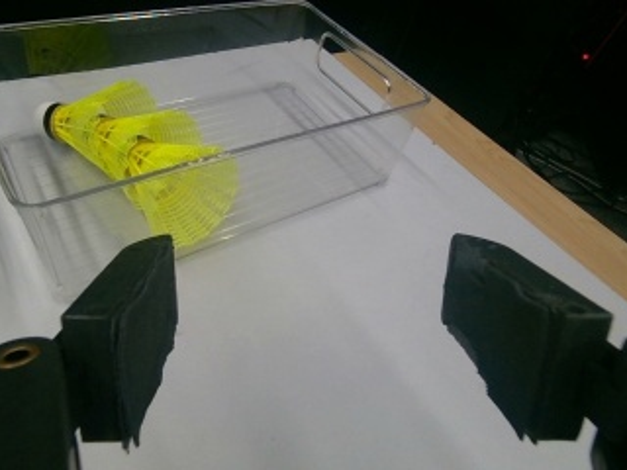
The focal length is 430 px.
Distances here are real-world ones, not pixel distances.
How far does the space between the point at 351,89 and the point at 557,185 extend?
1.499m

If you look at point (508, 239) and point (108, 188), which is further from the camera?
point (508, 239)

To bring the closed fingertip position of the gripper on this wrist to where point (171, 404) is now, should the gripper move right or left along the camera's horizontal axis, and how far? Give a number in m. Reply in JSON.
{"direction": "left", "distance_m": 0.067}

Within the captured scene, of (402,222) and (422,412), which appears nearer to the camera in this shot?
(422,412)

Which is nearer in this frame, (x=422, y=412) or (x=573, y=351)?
(x=573, y=351)

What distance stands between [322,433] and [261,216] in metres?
0.135

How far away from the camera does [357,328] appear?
254 mm

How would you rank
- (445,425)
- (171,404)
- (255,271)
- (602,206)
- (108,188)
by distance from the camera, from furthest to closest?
(602,206) → (255,271) → (445,425) → (171,404) → (108,188)

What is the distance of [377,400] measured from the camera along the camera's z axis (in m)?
0.228

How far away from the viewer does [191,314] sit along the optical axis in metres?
0.233

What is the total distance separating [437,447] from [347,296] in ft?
0.306

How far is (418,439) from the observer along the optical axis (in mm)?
220

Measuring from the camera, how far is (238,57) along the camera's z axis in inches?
14.79

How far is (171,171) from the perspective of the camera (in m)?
0.193

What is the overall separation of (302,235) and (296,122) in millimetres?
135

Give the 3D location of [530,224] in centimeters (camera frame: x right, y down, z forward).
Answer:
(17.2, -0.9, 35.6)

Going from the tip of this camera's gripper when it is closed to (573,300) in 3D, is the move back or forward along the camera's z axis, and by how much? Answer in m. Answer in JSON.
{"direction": "back", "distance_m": 0.040}

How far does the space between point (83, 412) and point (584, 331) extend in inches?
3.11

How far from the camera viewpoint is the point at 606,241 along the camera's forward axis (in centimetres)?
39.1

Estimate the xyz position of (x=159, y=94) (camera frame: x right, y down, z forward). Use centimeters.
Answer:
(-13.1, -12.0, 35.2)

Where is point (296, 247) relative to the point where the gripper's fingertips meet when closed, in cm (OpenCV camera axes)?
(-1.0, 0.0, 17.1)

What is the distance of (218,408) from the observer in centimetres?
20.5

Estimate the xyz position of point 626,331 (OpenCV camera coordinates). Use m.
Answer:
(0.207, 0.065, 0.303)

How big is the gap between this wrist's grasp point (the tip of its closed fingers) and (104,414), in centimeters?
6.1

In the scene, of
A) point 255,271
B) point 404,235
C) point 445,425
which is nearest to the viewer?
point 445,425

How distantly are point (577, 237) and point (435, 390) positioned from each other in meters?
0.227

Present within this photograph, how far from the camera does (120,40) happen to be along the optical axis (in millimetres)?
290
